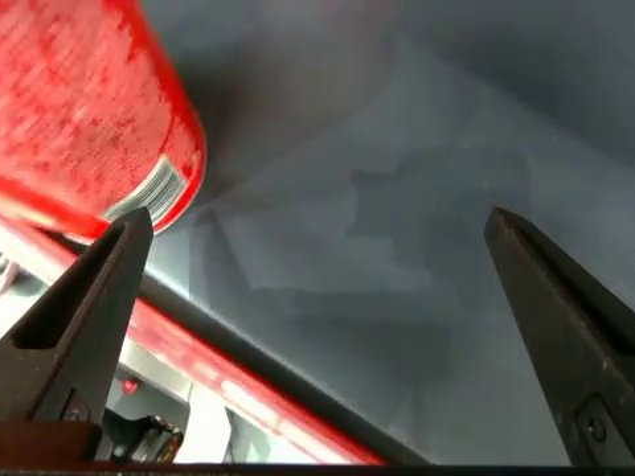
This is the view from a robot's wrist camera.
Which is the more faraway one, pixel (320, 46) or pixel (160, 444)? pixel (160, 444)
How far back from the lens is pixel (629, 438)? 7.5 centimeters
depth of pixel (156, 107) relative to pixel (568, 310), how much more 2.6 centimeters
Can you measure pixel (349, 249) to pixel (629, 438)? 10.2 centimeters
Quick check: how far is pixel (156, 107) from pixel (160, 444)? 99.9 centimeters
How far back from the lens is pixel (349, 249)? 16.5 centimeters
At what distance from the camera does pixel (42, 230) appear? 14.8 centimeters
